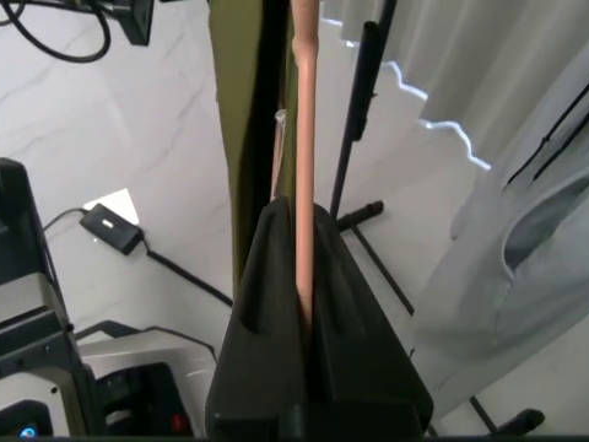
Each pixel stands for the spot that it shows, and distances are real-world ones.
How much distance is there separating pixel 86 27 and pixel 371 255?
173.9 centimetres

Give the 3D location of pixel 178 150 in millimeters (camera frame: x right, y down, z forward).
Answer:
(-449, -274, 1500)

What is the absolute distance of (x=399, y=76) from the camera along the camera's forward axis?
1.717 metres

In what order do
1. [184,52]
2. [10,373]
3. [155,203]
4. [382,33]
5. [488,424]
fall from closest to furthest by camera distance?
1. [10,373]
2. [382,33]
3. [488,424]
4. [155,203]
5. [184,52]

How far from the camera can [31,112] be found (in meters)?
1.554

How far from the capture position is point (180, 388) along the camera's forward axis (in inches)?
34.43

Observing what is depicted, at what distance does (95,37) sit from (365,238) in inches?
62.79

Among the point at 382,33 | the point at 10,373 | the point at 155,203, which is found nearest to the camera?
the point at 10,373

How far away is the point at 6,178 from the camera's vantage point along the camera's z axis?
1.782 ft

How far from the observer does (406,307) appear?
120.6cm

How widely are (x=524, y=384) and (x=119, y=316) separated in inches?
45.69

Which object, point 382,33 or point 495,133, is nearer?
point 382,33

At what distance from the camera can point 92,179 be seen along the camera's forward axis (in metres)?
1.404

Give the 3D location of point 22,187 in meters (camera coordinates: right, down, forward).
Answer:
(-0.403, -0.050, 0.551)

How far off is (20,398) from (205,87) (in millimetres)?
1482

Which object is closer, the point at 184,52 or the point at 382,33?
the point at 382,33

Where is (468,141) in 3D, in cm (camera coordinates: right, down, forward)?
(64.3, -29.5, 153.1)

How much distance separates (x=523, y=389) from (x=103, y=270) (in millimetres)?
1268

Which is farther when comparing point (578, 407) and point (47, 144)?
point (47, 144)

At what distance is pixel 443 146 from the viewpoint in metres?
1.548

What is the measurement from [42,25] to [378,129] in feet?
5.613

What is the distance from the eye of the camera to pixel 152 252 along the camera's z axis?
127.3 centimetres

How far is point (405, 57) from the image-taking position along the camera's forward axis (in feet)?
5.316
